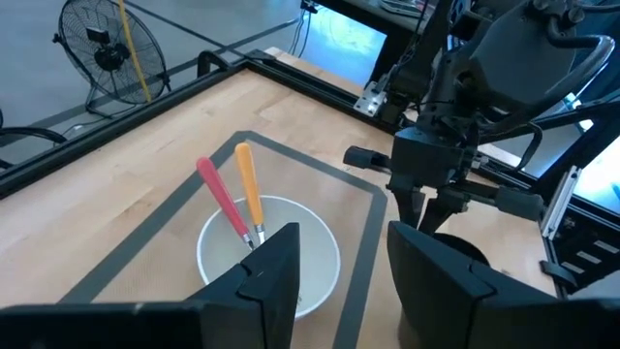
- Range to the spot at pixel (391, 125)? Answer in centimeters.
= 72
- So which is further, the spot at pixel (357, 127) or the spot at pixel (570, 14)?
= spot at pixel (357, 127)
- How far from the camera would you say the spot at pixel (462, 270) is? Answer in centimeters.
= 7
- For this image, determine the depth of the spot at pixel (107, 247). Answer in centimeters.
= 36
